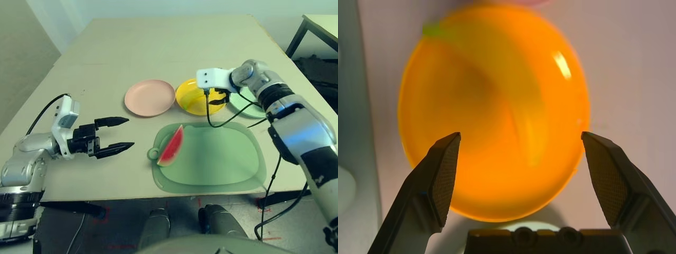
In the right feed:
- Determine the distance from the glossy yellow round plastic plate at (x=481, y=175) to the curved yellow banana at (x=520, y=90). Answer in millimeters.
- 95 millimeters.
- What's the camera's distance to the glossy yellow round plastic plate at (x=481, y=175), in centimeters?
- 20.2 centimeters.
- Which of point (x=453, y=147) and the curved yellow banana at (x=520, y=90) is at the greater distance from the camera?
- The curved yellow banana at (x=520, y=90).
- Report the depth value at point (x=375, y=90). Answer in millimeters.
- 166 millimeters.
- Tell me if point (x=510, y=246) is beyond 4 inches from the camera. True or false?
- False.
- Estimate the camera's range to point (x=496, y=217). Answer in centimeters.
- 19.9 centimeters.
